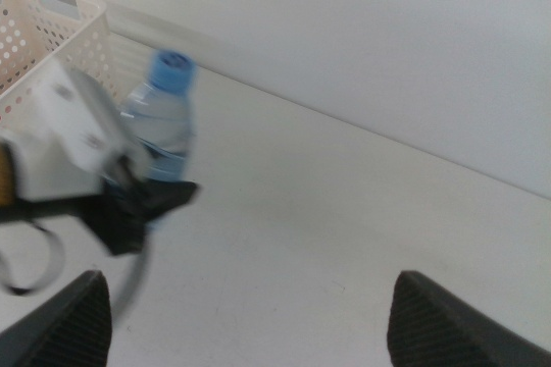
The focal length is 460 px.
<question>lateral offset of the bottle from the gripper fingers (centimeters)? Format: JSON Count right as positive.</question>
<answer>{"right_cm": -6.1}</answer>
<question>what's the forward distance to the bottle from the fingertips along the approach axis
Give it in centimeters. Format: JSON</question>
<answer>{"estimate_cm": 25.4}</answer>
